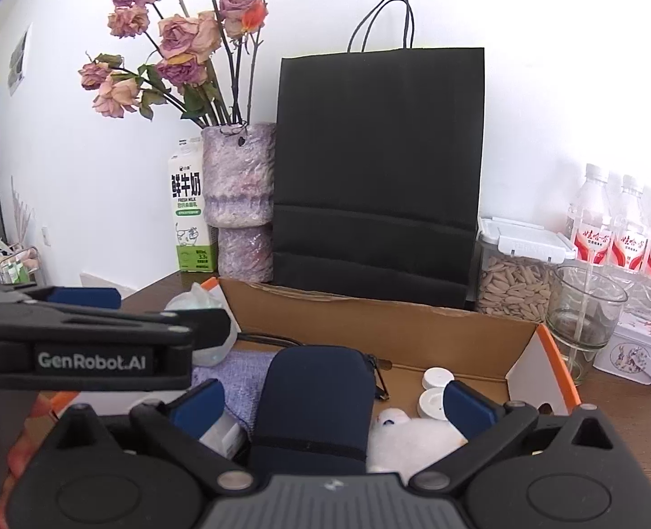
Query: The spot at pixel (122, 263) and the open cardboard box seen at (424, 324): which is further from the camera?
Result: The spot at pixel (122, 263)
